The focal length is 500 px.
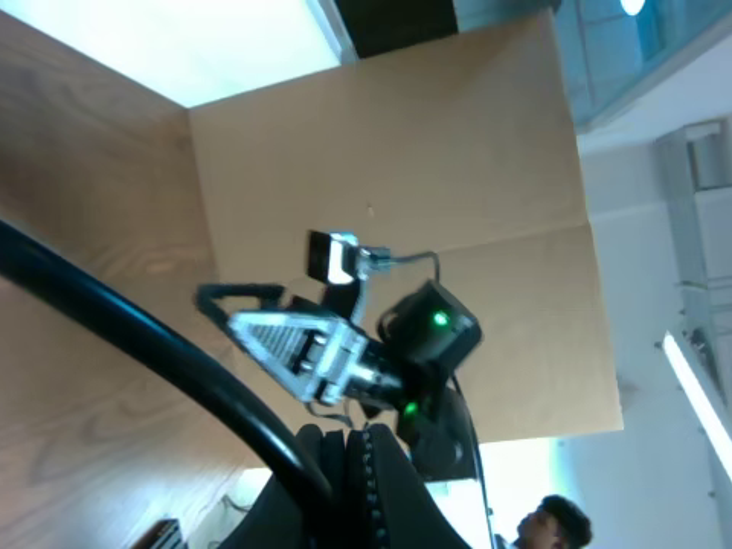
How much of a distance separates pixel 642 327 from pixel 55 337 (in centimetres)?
363.8

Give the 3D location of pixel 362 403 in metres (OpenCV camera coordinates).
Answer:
(-0.004, 0.112, 0.430)

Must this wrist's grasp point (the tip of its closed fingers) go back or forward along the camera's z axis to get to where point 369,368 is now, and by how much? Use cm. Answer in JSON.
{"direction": "forward", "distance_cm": 31.7}

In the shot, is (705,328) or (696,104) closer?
(696,104)

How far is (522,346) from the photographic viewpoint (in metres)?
0.990

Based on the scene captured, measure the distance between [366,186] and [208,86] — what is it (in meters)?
0.371

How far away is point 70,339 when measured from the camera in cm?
62.4

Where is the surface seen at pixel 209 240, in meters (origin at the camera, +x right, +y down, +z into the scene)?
(-0.344, -0.075, 1.075)

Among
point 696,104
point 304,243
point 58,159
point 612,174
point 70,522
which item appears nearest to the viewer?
point 70,522

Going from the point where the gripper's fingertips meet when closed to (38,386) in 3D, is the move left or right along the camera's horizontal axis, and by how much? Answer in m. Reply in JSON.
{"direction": "left", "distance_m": 0.381}

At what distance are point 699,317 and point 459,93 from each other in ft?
9.643

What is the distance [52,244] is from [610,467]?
388.1 cm

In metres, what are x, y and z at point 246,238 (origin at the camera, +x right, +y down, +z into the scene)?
(-0.260, -0.077, 1.063)

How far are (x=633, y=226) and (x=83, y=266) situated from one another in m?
3.511

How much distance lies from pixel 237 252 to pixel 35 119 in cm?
49.3

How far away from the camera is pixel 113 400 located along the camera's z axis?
2.251ft

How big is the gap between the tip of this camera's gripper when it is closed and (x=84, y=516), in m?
0.668

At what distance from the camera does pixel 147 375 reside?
30.37 inches

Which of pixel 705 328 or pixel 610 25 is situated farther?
pixel 610 25

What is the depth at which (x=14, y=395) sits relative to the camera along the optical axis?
20.82 inches

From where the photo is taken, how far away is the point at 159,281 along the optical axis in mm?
851

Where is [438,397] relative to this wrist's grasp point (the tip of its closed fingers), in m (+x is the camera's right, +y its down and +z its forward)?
(0.067, 0.072, 0.334)

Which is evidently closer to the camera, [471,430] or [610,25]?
[471,430]

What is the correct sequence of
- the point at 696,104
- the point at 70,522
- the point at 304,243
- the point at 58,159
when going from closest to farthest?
the point at 70,522 < the point at 58,159 < the point at 304,243 < the point at 696,104

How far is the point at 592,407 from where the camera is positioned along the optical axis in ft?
3.196

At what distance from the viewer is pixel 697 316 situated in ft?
10.274

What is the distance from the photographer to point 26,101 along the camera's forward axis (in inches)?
24.29
